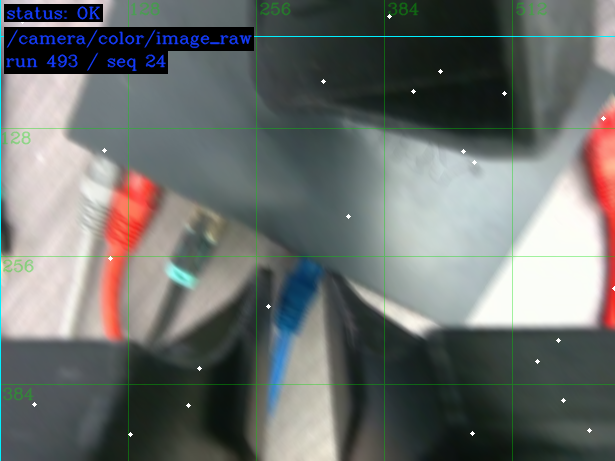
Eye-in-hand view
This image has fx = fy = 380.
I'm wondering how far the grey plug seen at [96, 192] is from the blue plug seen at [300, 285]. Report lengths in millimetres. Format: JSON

{"answer_mm": 88}

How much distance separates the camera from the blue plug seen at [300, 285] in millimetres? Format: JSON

{"answer_mm": 148}

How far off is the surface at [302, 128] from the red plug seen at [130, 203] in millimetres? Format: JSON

{"answer_mm": 72}

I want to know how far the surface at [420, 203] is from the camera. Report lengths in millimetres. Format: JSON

{"answer_mm": 127}

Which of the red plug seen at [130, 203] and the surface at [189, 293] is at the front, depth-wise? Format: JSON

{"answer": "red plug seen at [130, 203]"}

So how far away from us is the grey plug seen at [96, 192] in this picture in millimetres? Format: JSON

{"answer_mm": 147}

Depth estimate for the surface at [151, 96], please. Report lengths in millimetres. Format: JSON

{"answer_mm": 126}

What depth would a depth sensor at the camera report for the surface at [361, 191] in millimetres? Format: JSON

{"answer_mm": 128}

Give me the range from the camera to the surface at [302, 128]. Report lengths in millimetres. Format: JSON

{"answer_mm": 125}

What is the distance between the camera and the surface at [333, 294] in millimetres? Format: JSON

{"answer_mm": 130}

